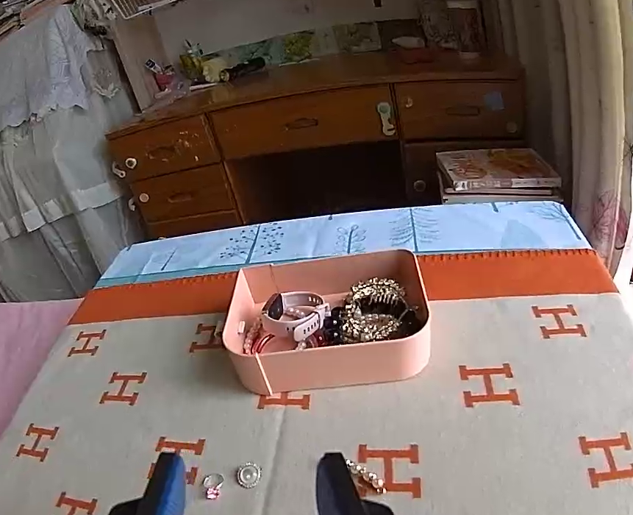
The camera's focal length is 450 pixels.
[request] What's the camera depth reading for point 186,419?
[reply] 36.5cm or so.
[request] depth from camera for point 407,435
[reply] Estimated at 31.5cm.
[request] I want the one farther from the camera, point 378,182 or point 537,409.
[reply] Point 378,182, I'd say.
[request] I want to know how far point 461,394 is from the camera.
[reply] Roughly 33.7cm from the viewpoint.
[request] If I'm looking through this camera, how far away is point 322,416?
[reply] Roughly 34.6cm.
[request] What's the distance to point 512,355 from the camera position?
[reply] Maybe 36.1cm.
